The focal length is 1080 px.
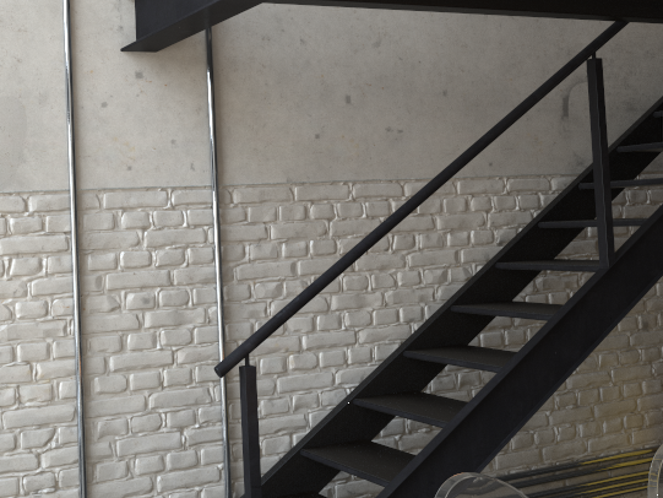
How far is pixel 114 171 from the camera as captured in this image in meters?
4.12

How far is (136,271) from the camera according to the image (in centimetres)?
418

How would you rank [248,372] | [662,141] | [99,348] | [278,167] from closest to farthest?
[248,372], [99,348], [278,167], [662,141]

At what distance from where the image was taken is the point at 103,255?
13.5 feet

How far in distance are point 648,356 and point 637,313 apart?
0.22 meters

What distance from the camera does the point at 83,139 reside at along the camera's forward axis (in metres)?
4.06

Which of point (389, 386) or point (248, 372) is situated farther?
point (389, 386)

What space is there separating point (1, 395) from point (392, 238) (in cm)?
175

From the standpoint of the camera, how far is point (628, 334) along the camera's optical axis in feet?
17.6

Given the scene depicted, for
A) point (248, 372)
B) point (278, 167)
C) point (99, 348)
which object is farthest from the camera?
point (278, 167)

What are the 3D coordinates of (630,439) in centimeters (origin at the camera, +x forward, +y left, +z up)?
(538, -144, -91)

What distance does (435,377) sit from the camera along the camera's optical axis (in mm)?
4834

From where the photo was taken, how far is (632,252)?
4.16m

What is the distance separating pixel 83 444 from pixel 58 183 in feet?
3.17

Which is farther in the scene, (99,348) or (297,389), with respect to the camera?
(297,389)

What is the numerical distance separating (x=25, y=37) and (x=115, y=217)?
2.48 ft

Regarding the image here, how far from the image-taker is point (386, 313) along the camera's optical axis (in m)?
4.71

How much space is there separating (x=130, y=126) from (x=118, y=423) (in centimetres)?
112

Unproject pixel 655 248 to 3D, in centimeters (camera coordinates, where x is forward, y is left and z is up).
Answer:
(422, -124, 1)

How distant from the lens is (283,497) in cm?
421

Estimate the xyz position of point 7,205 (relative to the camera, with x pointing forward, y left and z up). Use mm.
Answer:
(3933, 1180, 158)

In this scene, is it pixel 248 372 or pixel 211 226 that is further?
pixel 211 226

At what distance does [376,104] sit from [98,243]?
137 cm
